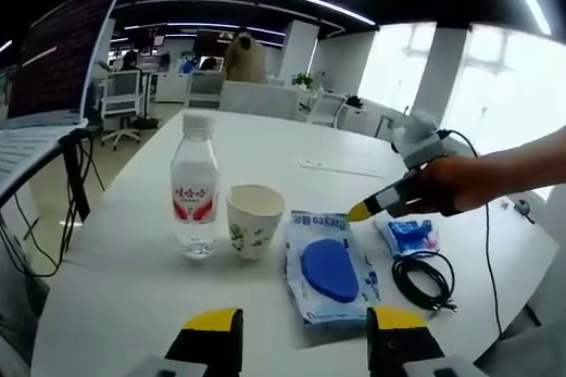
(1) Check whether the paper cup measures more than 44 millimetres from side to side.
(A) Yes (B) No
Solution: A
(2) How long is it, the paper cup?
(A) 346 millimetres (B) 95 millimetres (C) 182 millimetres
Solution: B
(3) Between the paper cup at (253, 205) and the blue tissue pack at (331, 277), how far is it?
(A) 137 millimetres (B) 229 millimetres (C) 642 millimetres (D) 383 millimetres
Solution: A
